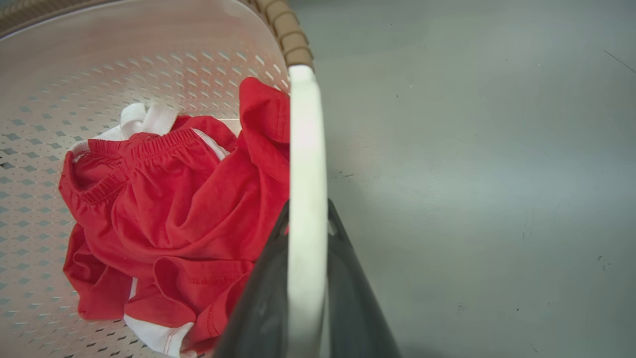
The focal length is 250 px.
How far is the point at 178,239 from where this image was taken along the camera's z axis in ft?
0.55

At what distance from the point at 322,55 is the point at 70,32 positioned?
0.639 feet

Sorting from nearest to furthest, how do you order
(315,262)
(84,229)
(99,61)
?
(315,262), (99,61), (84,229)

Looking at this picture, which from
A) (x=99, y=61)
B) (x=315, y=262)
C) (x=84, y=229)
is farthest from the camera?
(x=84, y=229)

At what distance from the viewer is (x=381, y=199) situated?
0.724 ft

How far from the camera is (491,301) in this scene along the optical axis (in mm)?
190

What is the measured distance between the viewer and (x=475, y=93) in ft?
0.69

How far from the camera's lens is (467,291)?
0.20 m

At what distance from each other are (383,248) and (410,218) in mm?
35

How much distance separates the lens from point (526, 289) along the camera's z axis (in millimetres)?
185

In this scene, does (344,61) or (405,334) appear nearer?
(405,334)

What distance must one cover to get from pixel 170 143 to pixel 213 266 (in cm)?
10.0

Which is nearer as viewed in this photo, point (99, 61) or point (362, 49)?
point (99, 61)

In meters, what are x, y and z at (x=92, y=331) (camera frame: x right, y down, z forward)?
(-0.186, 0.111, 0.193)

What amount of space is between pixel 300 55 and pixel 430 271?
19.2 cm

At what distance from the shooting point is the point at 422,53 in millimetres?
224

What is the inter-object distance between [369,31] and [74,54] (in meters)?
0.24

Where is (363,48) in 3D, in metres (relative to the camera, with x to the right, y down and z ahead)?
(0.044, -0.144, 0.237)

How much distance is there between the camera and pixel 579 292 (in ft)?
0.58

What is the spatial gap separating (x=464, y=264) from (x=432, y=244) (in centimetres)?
2.9

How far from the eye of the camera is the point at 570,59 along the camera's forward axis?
19.4 cm

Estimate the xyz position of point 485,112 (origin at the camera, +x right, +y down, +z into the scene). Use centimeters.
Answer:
(14.3, -7.3, 20.7)

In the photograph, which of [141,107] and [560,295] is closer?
[560,295]
